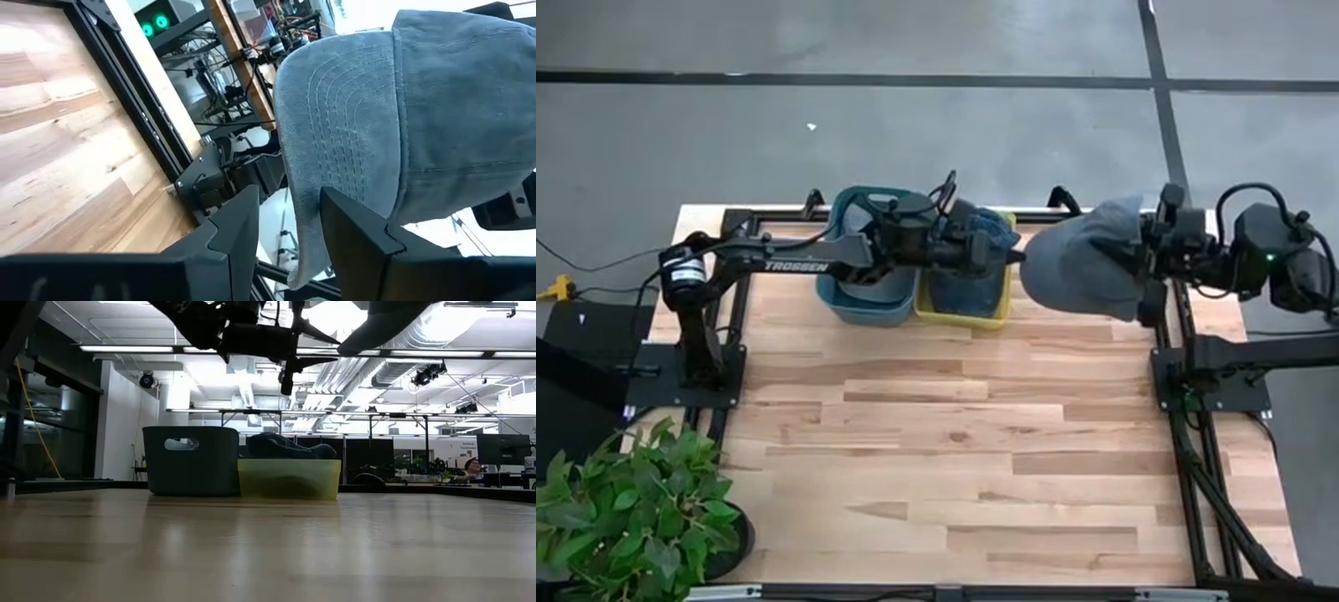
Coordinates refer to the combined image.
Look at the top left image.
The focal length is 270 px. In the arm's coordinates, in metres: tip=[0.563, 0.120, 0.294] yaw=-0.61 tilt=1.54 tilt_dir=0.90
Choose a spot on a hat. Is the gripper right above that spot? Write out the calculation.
Hat: at (394, 117)
Spot straight below the gripper: (294, 200)
Gap right in the image ≈ -0.002 m
Gap up in the image ≈ 0.032 m
Image right, in the arm's axes = (cos(yaw), sin(yaw)) = (cos(-0.61), sin(-0.61)) = (0.820, -0.573)
Image up, in the arm's axes = (-sin(yaw), cos(yaw)) = (0.573, 0.820)
Move = gap right · image right + gap up · image up = -0.002 · (0.820, -0.573) + 0.032 · (0.573, 0.820) = (0.017, 0.027) m
Target = tip + move = (0.563, 0.120) + (0.017, 0.027) = (0.580, 0.147) m
Distance to move = √(0.017² + 0.027²) = 0.032 m
Lined up (within 0.02 m)? 0.032 ≥ 0.02, so no
